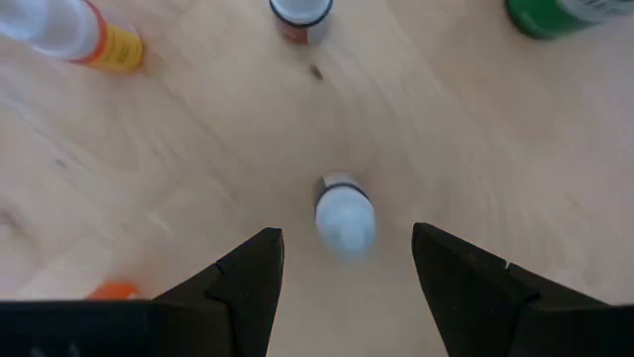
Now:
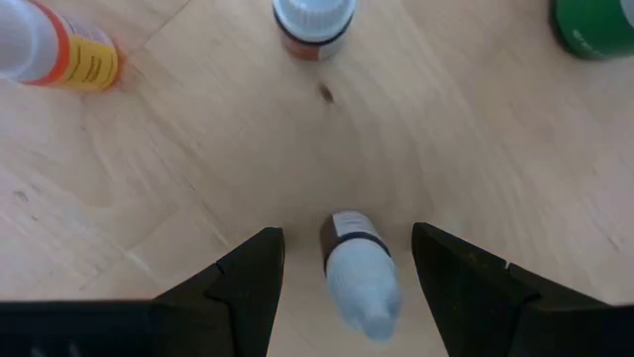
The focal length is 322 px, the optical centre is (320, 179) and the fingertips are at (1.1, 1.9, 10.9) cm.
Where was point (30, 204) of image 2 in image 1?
[69, 172]
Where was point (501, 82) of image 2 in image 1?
[465, 59]
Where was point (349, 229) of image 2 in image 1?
[335, 181]
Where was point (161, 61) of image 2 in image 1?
[178, 47]
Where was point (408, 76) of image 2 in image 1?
[385, 56]
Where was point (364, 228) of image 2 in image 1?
[348, 183]
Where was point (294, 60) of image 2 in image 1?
[288, 45]
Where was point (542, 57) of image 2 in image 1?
[499, 36]
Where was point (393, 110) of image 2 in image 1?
[374, 86]
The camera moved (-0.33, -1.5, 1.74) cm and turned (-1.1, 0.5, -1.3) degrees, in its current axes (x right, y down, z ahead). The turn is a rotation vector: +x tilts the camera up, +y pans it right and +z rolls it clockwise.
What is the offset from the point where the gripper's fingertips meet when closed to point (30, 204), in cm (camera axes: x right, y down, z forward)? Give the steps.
In image 1: (69, 172)
Lens distortion: small
Without the rotation = (69, 172) rotated by (1.1, -0.5, 1.3) degrees = (65, 160)
Parallax in y = 160 − 204 = -44 px
Pixels from centre = 160 − 179 = -19 px
Depth = (focal length × move down − pixels from centre × move ahead) / parallax = (322 × (-1.5) − (-19) × 1.74) / (-44) = (-483 − (-33.06)) / (-44) = -449.94 / (-44) = 10.2 cm
Right of the camera = (x − centre x) × depth / focal length = (30 − 320) × 10.2 / 322 = -9.2 cm
Down from the camera = (y − centre y) × depth / focal length = (204 − 179) × 10.2 / 322 = 0.8 cm
Offset = (right, down, depth) − fingertips = (-9.2, 0.8, 10.2) − (1.1, 1.9, 10.9) = (-10.3, -1.1, -0.7) cm
If I closed now, would that point be between the fingertips? no
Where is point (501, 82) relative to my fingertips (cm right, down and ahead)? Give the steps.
In image 1: (465, 59)
Lens distortion: small
Without the rotation = (465, 59) rotated by (1.1, -0.5, 1.3) degrees = (465, 56)
Parallax in x = 465 − 501 = -36 px
Pixels from centre = 465 − 320 = 145 px
Depth = (focal length × move right − pixels from centre × move ahead) / parallax = (322 × (-0.33) − 145 × 1.74) / (-36) = (-106.26 − 252.3) / (-36) = -358.56 / (-36) = 10.0 cm
Right of the camera = (x − centre x) × depth / focal length = (501 − 320) × 10.0 / 322 = 5.6 cm
Down from the camera = (y − centre y) × depth / focal length = (82 − 179) × 10.0 / 322 = -3.0 cm
Offset = (right, down, depth) − fingertips = (5.6, -3.0, 10.0) − (1.1, 1.9, 10.9) = (4.5, -4.9, -0.9) cm
If I closed now, would that point be between the fingertips? no
